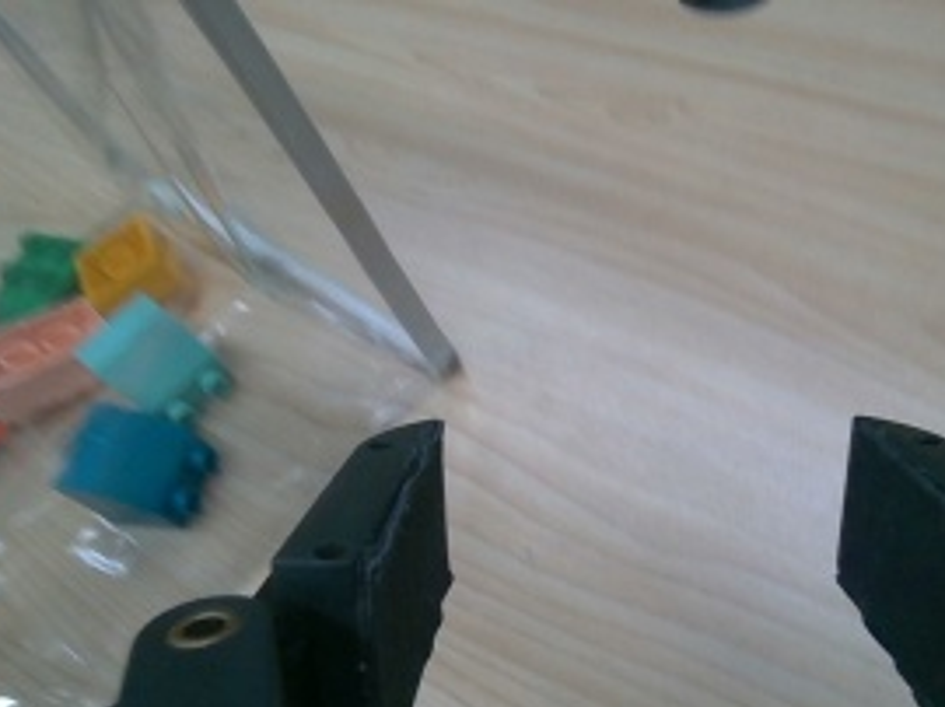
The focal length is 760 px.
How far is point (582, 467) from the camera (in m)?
0.251
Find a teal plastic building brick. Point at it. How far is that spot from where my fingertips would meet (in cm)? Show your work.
Where the fingertips would meet: pixel (639, 465), depth ~ 11.2 cm
Teal plastic building brick: pixel (145, 355), depth ~ 26.7 cm
Forward = object depth - fingertip depth = 26.7 - 11.2 = 15.5 cm
Right of the fingertips ~ -16.2 cm
Down from the fingertips ~ -3.0 cm
Total distance = sqrt(forward**2 + right**2 + down**2) = sqrt(15.5**2 + (-16.2)**2 + (-3.0)**2) = 22.6 cm
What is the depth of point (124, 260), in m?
0.302
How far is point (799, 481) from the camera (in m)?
0.238
